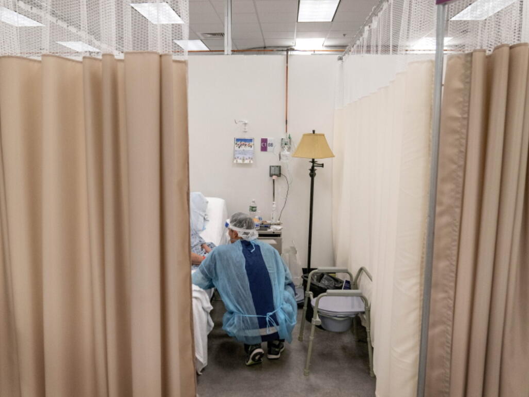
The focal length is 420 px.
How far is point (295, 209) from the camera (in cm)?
476.1
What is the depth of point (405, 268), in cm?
227.4
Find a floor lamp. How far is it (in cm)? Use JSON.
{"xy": [314, 153], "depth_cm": 423.0}
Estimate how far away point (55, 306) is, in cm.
197.8
